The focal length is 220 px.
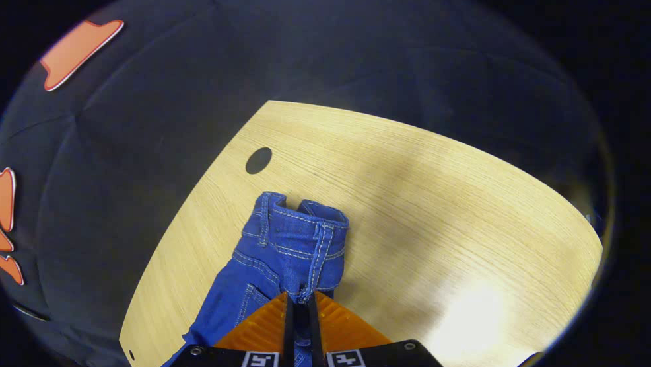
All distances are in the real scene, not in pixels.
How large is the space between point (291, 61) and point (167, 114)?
29.7 centimetres

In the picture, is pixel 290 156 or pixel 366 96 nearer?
pixel 290 156

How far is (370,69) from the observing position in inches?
17.48

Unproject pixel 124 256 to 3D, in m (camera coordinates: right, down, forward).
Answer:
(-0.508, 0.197, 0.323)

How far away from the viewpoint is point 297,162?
309 mm

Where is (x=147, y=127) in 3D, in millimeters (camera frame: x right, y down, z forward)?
(-350, -145, 303)

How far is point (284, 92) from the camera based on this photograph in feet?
1.487

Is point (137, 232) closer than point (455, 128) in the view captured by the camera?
Yes

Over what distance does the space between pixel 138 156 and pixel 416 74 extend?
2.226 ft

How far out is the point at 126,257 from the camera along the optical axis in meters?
0.328

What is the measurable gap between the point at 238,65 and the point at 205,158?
0.852 feet

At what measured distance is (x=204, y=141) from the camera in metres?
0.417

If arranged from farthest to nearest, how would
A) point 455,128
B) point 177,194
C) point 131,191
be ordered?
point 455,128 > point 177,194 > point 131,191

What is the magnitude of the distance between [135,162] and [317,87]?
0.450 meters

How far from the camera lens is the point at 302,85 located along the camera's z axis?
0.449 m

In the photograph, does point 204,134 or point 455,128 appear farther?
point 455,128

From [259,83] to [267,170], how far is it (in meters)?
0.263

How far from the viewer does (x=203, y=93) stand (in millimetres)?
368

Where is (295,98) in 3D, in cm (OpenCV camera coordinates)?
(-6.5, -23.6, 47.2)

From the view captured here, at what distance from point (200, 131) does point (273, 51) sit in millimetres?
264

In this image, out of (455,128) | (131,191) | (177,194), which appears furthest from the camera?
(455,128)

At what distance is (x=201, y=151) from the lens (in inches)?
16.64

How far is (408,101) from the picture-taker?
1.694 ft
